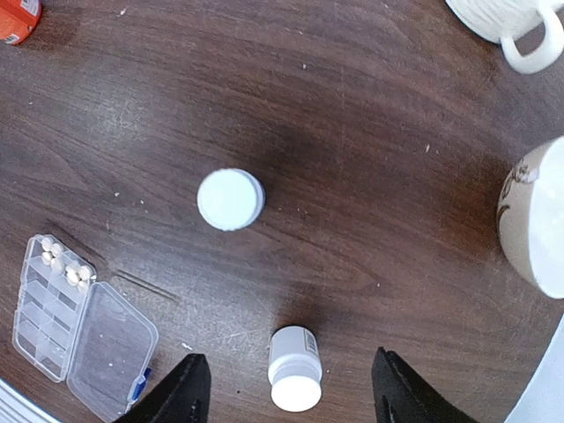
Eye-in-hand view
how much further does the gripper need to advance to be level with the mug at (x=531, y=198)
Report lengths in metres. Something like 0.070m.
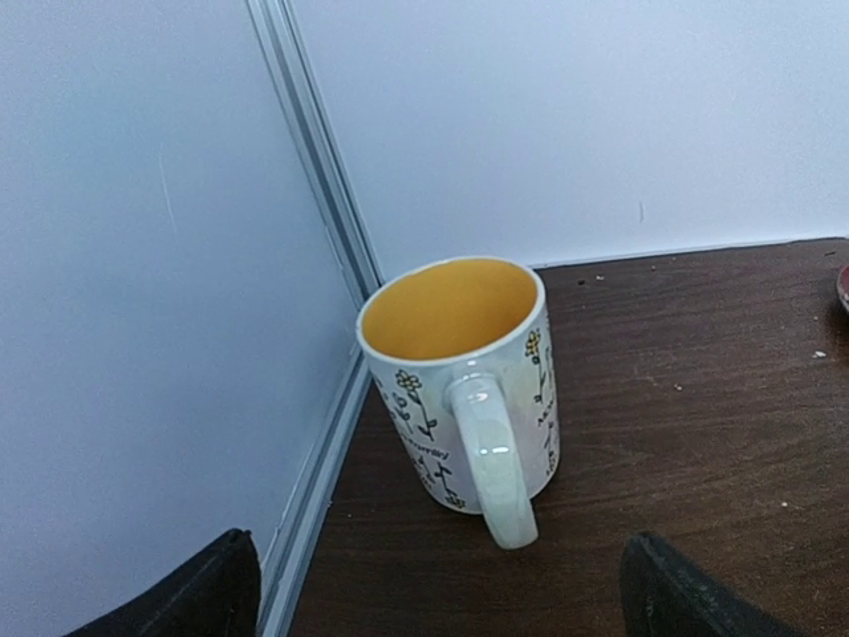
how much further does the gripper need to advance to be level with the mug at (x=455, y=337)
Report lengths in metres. Something like 0.159m.
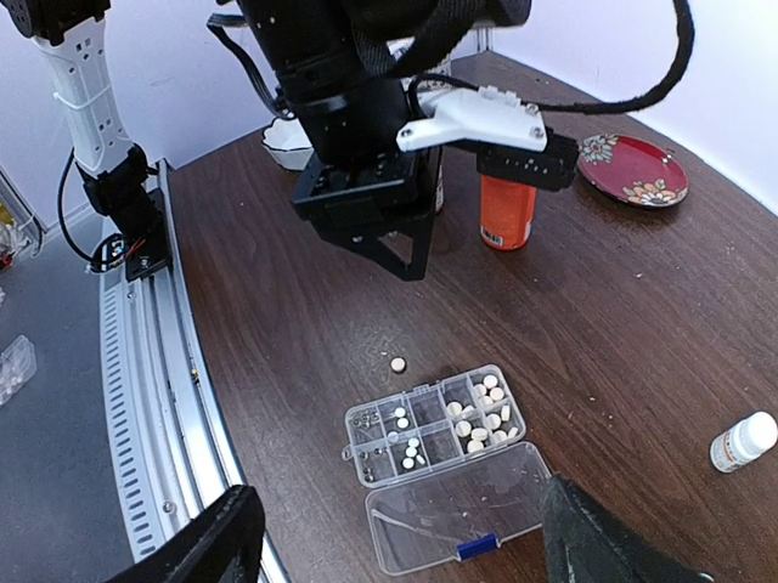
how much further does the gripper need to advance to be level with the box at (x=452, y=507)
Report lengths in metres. Something like 0.119m.
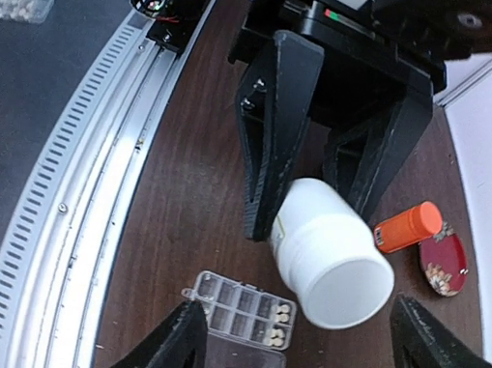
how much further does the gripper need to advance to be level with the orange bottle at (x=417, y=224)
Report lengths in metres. Something like 0.298m.
